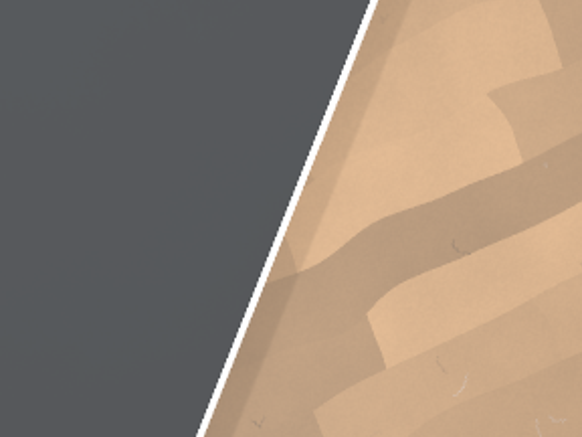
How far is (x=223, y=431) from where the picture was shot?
0.853 feet

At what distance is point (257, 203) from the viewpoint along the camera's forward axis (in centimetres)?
23.3

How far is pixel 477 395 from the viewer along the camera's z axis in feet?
0.889

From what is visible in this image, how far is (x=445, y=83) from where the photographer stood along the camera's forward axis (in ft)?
0.793

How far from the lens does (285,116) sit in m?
0.228

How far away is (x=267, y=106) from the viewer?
227mm

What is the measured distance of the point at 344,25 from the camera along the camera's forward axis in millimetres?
224

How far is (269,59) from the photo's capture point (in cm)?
22.3
